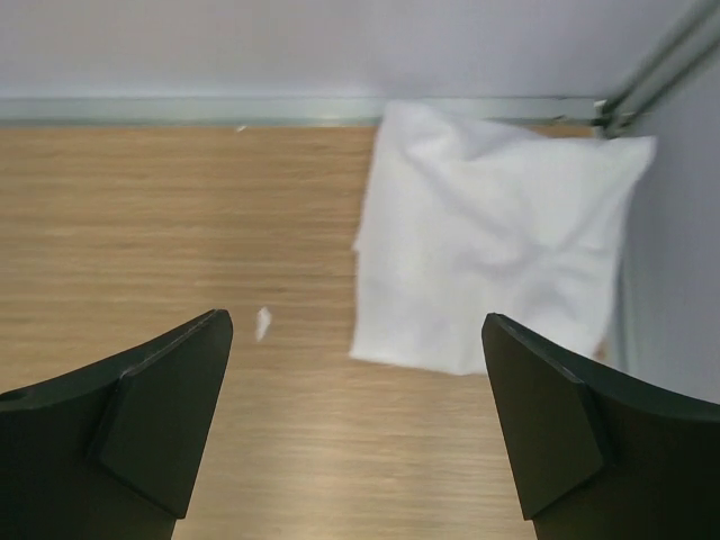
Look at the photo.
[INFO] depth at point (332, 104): 16.4 in
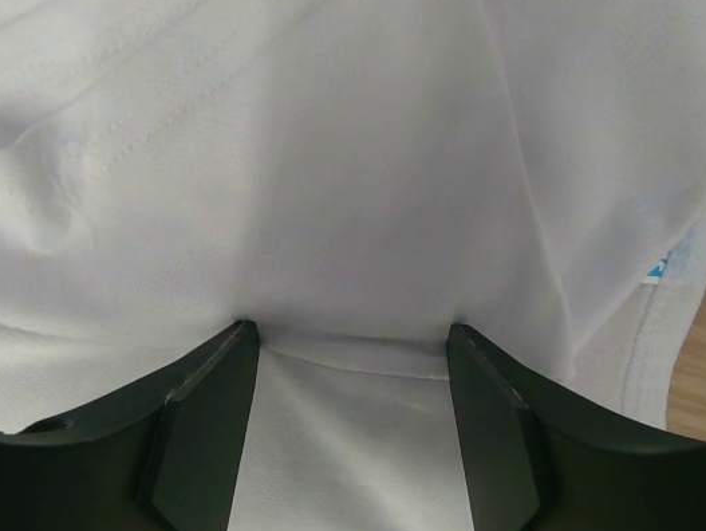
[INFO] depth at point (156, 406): 3.3 in
